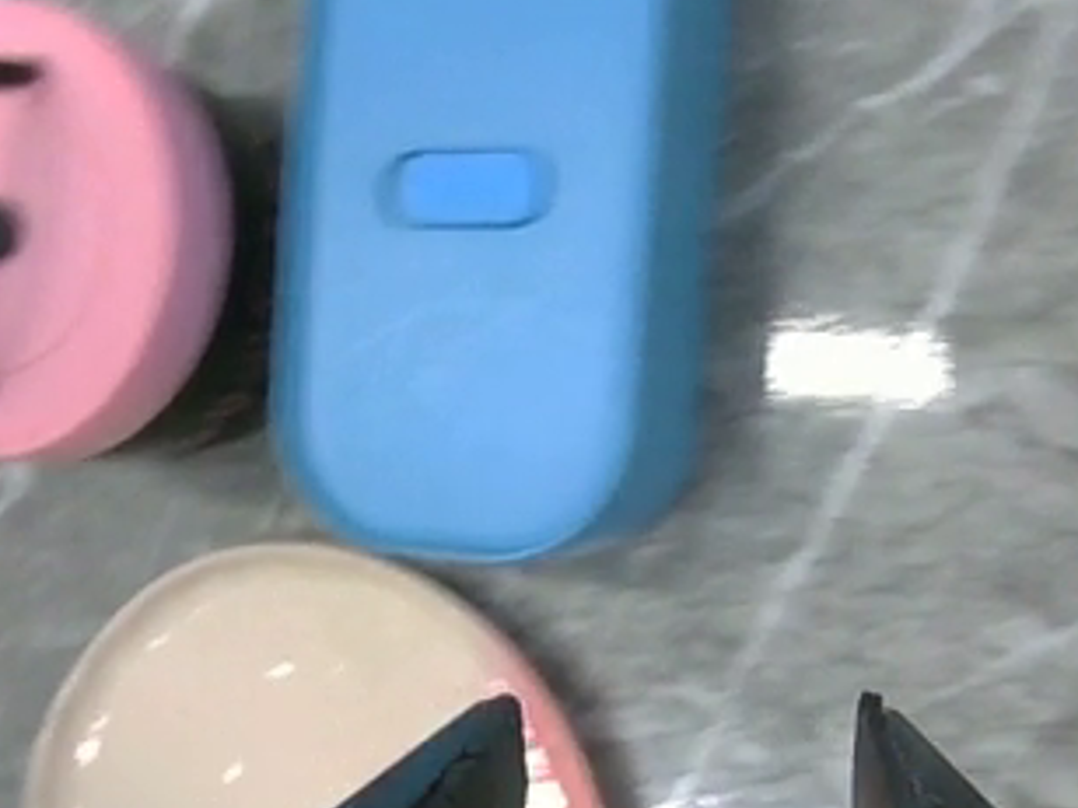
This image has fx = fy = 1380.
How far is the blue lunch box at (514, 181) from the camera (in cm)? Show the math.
Real span ~ 11.2 cm
Opposite edges: (288, 163), (710, 198)
Apparent span = sqrt((710 - 288)**2 + (198 - 163)**2) = 423 px
Distance from the camera = focal length * real span / apparent span = 1380 * 11.2 / 423 = 36.5 cm
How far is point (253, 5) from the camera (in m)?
0.42
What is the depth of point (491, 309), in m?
0.34
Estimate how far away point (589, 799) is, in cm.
37.9
